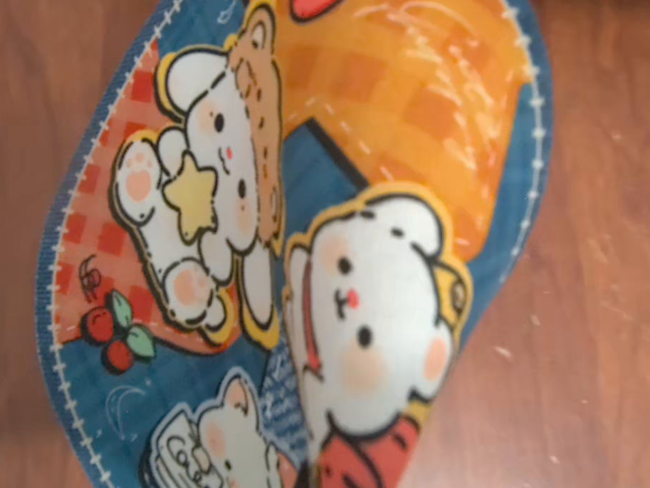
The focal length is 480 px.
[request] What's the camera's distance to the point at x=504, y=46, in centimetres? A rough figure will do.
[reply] 7 cm
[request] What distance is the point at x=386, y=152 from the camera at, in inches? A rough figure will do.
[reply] 3 in
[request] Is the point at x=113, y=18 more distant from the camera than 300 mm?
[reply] no
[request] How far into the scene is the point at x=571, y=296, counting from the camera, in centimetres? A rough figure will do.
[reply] 18 cm
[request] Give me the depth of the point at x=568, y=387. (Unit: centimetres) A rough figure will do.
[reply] 18 cm
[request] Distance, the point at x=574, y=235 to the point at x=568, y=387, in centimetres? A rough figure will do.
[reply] 5 cm
